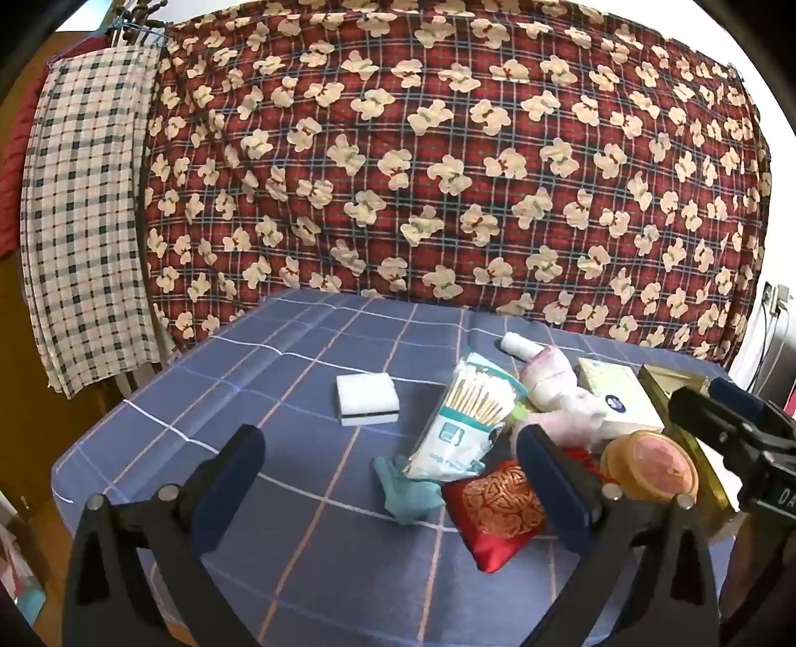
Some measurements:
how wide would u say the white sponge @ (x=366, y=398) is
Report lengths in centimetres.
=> 5.8cm
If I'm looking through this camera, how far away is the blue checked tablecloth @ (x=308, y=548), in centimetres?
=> 16.7cm
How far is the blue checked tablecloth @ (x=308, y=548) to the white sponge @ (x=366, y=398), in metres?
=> 0.151m
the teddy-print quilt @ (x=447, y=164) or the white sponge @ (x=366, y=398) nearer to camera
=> the white sponge
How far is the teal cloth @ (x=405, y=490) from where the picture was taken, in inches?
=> 7.8in
